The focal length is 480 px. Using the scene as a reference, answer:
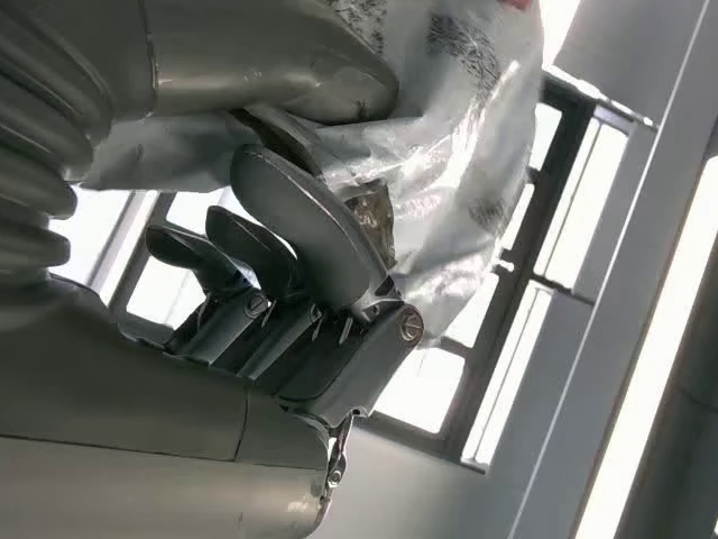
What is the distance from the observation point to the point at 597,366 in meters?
1.760

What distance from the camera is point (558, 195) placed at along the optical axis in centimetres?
176.4

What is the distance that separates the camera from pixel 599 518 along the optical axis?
4.102 ft

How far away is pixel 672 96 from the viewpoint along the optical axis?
1.832m

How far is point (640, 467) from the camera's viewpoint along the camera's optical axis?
47.72 inches

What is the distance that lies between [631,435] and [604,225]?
86.3 cm

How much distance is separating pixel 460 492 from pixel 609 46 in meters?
1.771

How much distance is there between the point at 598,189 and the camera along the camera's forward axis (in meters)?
1.810

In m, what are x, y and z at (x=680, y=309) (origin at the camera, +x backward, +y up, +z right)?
(-1.245, -0.109, 0.876)

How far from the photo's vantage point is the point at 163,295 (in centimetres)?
164.5

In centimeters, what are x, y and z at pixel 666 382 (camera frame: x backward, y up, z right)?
(-121.7, -30.1, 82.1)

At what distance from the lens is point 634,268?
70.79 inches

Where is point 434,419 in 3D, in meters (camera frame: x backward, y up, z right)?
(-1.713, -0.539, 0.275)

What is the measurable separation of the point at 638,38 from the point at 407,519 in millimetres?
2015

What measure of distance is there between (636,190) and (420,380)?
3.697 feet

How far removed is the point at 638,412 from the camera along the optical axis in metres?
1.254

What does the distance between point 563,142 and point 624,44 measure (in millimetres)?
464

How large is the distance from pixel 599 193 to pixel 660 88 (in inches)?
19.56
